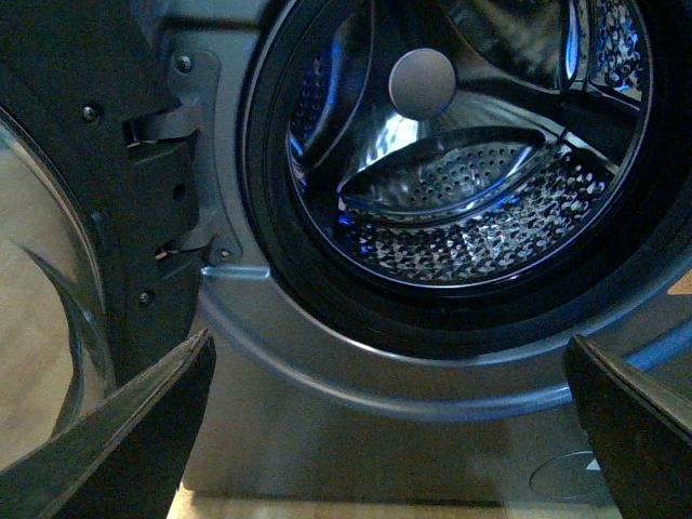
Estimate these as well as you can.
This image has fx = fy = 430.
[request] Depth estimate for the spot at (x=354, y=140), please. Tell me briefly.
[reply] 74.3 centimeters, roughly.
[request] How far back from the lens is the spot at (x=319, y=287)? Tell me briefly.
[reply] 38.8 centimeters from the camera.
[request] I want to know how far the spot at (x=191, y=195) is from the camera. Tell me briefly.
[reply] It's about 30.1 centimeters away.
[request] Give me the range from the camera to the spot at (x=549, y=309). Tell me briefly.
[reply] Looks like 40.8 centimeters.
